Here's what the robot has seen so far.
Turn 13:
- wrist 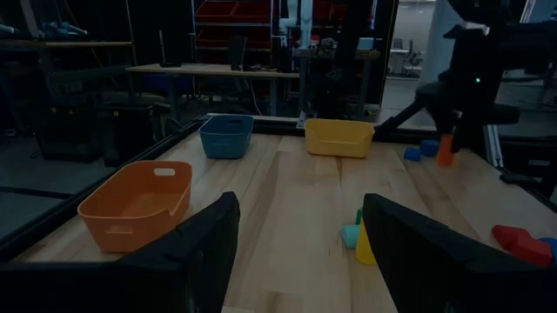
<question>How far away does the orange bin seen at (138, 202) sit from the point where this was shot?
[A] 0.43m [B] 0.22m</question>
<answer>A</answer>
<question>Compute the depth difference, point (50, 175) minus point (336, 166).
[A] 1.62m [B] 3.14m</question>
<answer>A</answer>
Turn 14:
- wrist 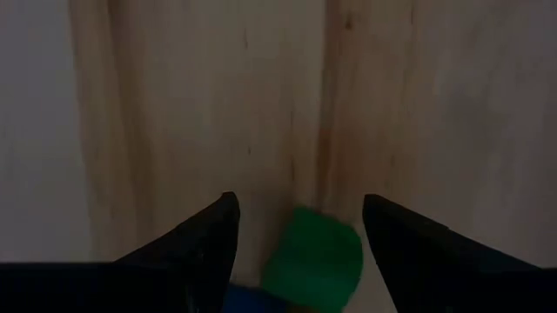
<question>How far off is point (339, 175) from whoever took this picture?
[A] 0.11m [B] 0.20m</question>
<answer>A</answer>
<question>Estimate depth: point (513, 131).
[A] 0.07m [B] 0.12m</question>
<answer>B</answer>
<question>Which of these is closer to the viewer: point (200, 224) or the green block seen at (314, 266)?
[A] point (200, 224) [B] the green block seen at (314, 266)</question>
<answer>A</answer>
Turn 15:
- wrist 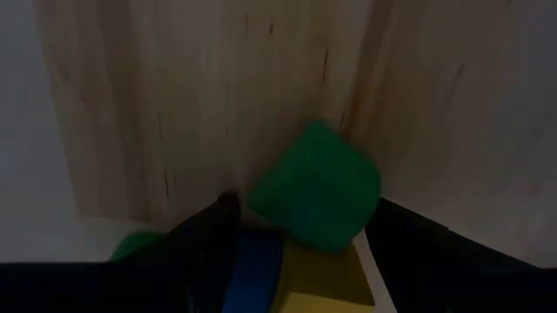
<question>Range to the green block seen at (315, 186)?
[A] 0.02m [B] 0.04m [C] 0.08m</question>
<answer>C</answer>
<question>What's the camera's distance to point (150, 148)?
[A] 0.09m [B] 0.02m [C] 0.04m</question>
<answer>A</answer>
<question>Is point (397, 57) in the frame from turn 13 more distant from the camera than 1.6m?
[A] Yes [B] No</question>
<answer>A</answer>
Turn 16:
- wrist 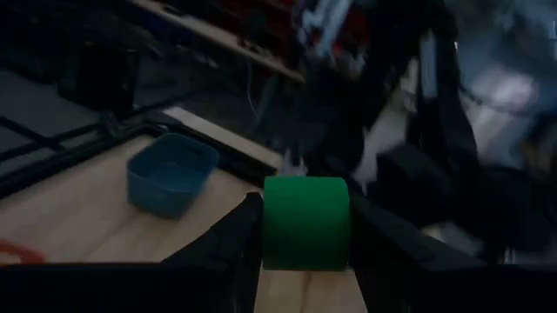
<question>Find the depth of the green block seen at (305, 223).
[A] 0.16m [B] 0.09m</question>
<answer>B</answer>
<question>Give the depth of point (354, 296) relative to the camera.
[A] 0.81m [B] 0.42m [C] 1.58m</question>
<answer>B</answer>
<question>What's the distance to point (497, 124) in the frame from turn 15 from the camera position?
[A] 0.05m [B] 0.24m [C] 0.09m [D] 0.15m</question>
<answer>C</answer>
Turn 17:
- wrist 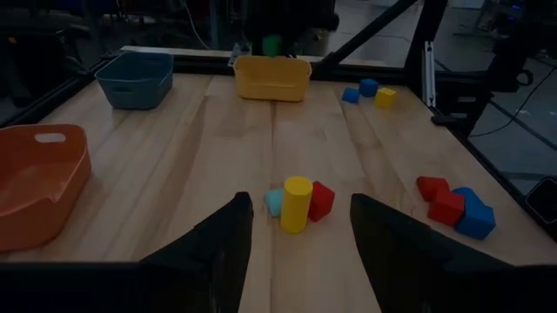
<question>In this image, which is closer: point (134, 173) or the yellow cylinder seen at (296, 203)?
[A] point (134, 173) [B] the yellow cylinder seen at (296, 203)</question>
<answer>B</answer>
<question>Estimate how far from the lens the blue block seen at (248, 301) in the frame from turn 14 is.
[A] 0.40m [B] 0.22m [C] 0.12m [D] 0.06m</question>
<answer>C</answer>
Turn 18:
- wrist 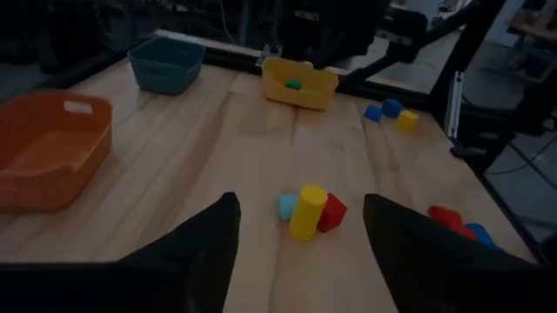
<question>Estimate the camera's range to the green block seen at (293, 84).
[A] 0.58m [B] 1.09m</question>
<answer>A</answer>
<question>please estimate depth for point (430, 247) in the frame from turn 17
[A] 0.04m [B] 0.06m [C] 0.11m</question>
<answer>B</answer>
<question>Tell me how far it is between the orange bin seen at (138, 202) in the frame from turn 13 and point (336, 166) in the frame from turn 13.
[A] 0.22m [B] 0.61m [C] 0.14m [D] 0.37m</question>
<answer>D</answer>
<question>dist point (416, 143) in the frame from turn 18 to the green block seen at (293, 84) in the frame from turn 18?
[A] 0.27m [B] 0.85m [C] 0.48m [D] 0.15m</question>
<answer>A</answer>
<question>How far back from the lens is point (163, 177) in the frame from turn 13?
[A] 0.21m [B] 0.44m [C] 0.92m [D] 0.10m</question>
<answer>B</answer>
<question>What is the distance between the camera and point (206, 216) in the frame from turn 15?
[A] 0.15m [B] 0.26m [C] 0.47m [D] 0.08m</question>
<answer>D</answer>
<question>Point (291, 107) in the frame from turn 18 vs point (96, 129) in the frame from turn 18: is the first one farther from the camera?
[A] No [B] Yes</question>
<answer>B</answer>
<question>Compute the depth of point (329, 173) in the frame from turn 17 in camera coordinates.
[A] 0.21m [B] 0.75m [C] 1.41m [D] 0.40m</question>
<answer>D</answer>
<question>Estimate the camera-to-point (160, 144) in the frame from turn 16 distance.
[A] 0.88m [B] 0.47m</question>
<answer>B</answer>
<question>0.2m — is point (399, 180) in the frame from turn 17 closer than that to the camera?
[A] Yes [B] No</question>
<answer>B</answer>
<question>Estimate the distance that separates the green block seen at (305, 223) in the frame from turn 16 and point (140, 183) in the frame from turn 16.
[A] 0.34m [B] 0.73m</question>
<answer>A</answer>
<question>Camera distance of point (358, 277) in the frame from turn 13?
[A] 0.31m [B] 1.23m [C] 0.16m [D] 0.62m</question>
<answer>A</answer>
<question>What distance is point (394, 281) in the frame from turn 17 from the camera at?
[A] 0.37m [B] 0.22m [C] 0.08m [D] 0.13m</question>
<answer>C</answer>
